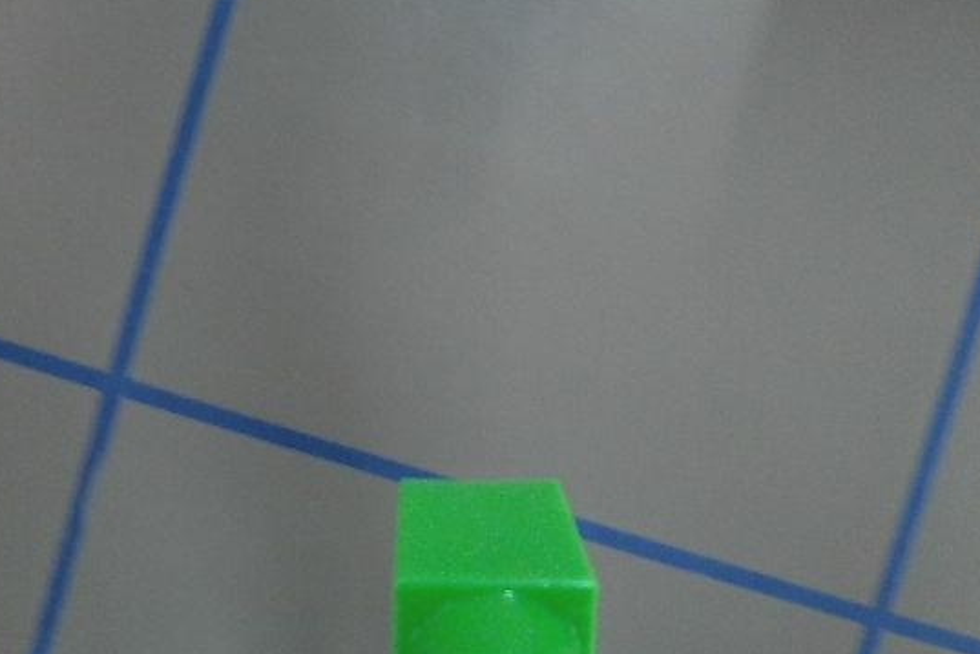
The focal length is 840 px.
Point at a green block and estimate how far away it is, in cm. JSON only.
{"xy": [495, 587], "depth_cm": 16.6}
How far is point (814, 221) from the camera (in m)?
0.419
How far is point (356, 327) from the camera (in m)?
0.418
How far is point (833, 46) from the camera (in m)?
0.415
